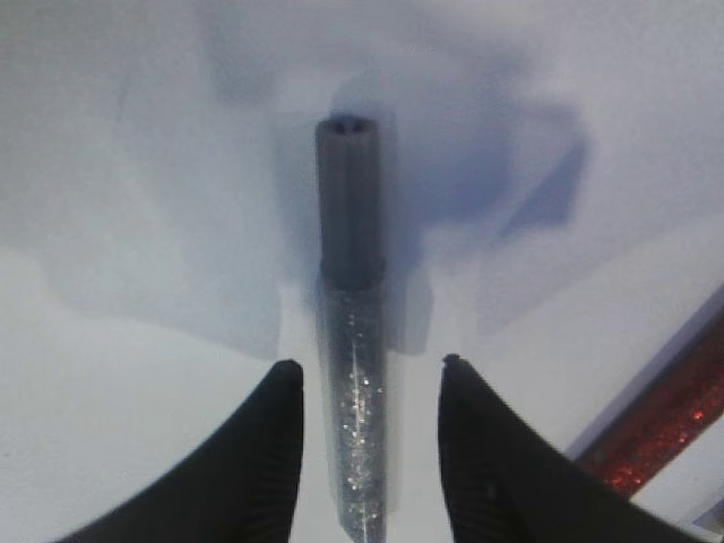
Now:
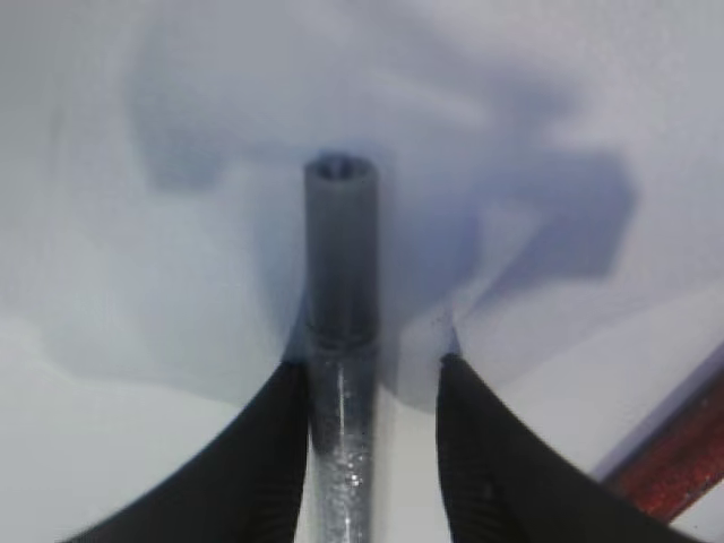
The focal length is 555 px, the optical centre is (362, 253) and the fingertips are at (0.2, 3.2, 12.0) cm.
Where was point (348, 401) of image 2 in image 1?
[357, 340]
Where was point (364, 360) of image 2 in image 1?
[371, 303]
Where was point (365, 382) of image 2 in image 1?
[373, 326]
